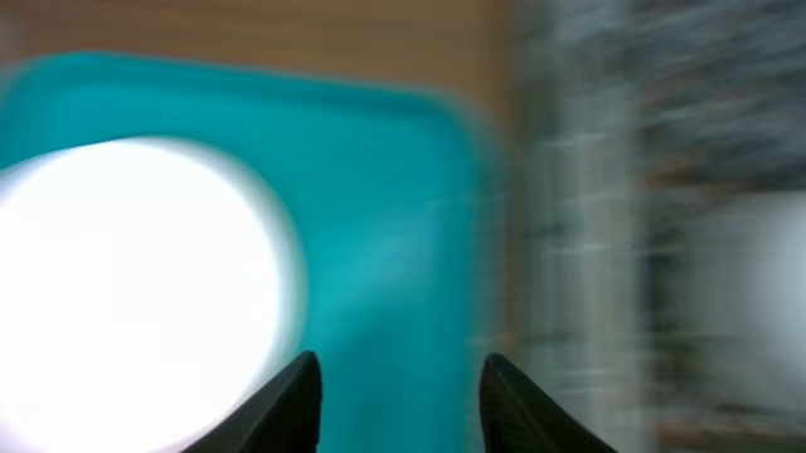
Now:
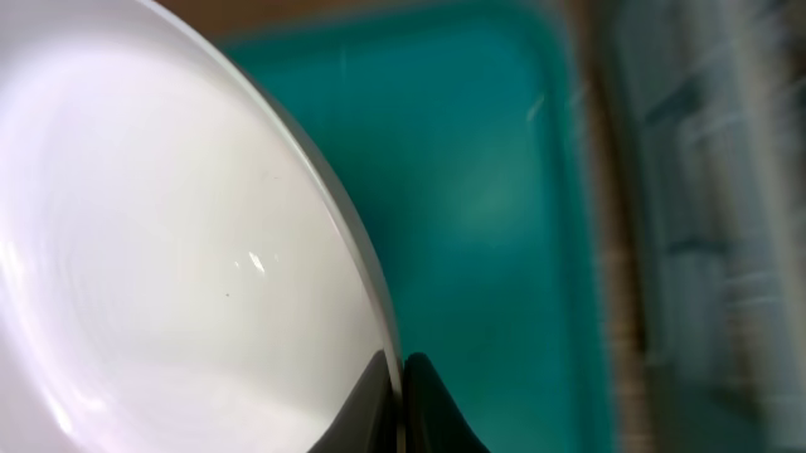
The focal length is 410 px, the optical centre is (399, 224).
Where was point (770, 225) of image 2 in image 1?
[605, 335]
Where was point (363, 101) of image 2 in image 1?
[307, 155]
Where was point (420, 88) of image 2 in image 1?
[361, 159]
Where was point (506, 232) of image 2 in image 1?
[411, 302]
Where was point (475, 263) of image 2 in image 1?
[378, 325]
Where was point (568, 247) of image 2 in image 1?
[460, 325]
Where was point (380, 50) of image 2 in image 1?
[334, 117]
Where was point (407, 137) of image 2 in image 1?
[341, 198]
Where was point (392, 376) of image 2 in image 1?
on the gripper
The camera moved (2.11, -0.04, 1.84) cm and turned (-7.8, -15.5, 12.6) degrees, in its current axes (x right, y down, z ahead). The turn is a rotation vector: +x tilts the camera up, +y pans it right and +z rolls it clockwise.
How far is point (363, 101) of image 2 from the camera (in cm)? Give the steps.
Same point in image 1: (307, 155)
Lens distortion: small
With the camera's turn undone = (307, 155) rotated by (7.8, 15.5, -12.6) degrees = (399, 109)
Parallax in x = 399 - 363 = 36 px
Pixels from centre = 399 - 399 = 0 px
Depth = (focal length * move right - pixels from centre * move ahead) / parallax = (410 * 2.11 - 0 * 1.84) / 36 = (865.1 - 0) / 36 = 865.1 / 36 = 24.0 cm
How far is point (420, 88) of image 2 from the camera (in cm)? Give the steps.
Same point in image 1: (361, 159)
Lens distortion: small
With the camera's turn undone = (361, 159) rotated by (7.8, 15.5, -12.6) degrees = (452, 98)
Parallax in x = 452 - 420 = 32 px
Pixels from centre = 452 - 399 = 53 px
Depth = (focal length * move right - pixels from centre * move ahead) / parallax = (410 * 2.11 - 53 * 1.84) / 32 = (865.1 - 97.52) / 32 = 767.58 / 32 = 24.0 cm
